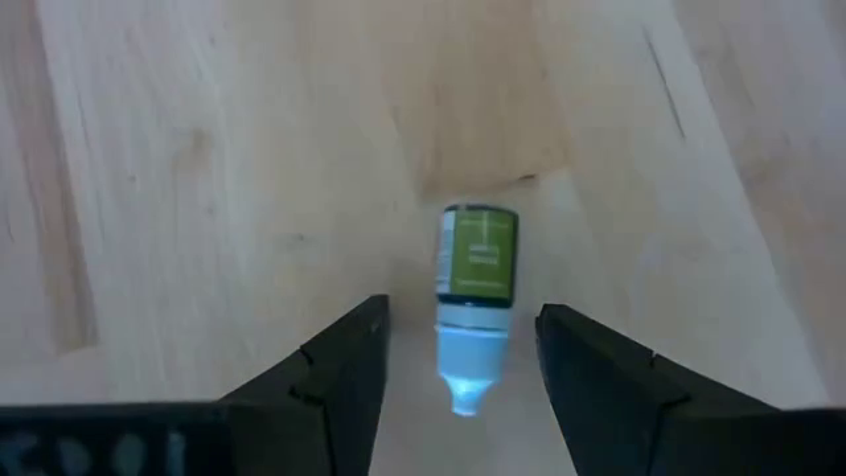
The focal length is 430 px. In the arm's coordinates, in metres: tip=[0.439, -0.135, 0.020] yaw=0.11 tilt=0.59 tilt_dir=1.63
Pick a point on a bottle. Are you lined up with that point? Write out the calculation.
Bottle: pixel (477, 304)
Spot straight below the gripper: (466, 316)
Gap right in the picture ≈ 0.002 m
Gap up in the picture ≈ 0.003 m
Picture right, in the arm's axes = (cos(yaw), sin(yaw)) = (cos(0.11), sin(0.11)) = (0.994, 0.110)
Picture up, in the arm's axes = (-sin(yaw), cos(yaw)) = (-0.110, 0.994)
Move = gap right * picture right + gap up * picture up = 0.002 * (0.994, 0.110) + 0.003 * (-0.110, 0.994) = (0.002, 0.003) m
Goal = tip + move = (0.439, -0.135) + (0.002, 0.003) = (0.441, -0.132) m
Length of the move = sqrt(0.002^2 + 0.003^2) = 0.004 m
Lined up (within 0.02 m)? 0.004 < 0.02, so yes
